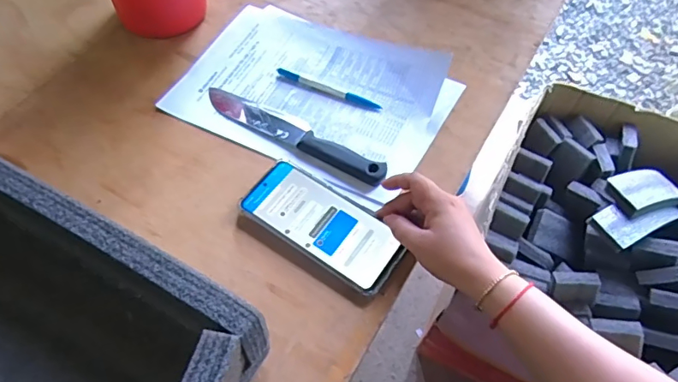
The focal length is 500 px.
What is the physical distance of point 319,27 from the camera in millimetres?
659

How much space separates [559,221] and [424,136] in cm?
55.6

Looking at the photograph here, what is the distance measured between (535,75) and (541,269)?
1.109 metres

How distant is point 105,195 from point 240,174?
0.141m

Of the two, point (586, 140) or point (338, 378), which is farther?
point (586, 140)

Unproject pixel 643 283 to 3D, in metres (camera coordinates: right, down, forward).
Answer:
(0.530, 0.160, 0.869)

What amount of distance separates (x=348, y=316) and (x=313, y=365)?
0.177ft

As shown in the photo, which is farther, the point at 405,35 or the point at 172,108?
the point at 405,35

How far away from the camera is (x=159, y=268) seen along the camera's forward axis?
1.232 feet

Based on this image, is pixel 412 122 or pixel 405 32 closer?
pixel 412 122

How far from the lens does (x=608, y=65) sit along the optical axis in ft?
6.096

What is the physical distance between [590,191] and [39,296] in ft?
3.060

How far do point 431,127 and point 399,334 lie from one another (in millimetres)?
766

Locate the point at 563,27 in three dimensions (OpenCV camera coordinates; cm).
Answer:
(87.2, -63.3, 193.4)

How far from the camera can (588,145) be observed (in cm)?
101.4

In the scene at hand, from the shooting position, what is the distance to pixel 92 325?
0.428 m

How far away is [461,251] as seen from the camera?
1.416 feet

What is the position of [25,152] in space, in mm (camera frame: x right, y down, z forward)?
(-345, -42, 549)

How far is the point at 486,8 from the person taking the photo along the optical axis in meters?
0.697

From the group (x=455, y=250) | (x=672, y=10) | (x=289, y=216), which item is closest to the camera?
(x=455, y=250)

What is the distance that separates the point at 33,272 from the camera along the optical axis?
45.3 cm

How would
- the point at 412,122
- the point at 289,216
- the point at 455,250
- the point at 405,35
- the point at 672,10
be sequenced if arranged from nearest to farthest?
the point at 455,250
the point at 289,216
the point at 412,122
the point at 405,35
the point at 672,10

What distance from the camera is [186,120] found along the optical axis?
578 millimetres
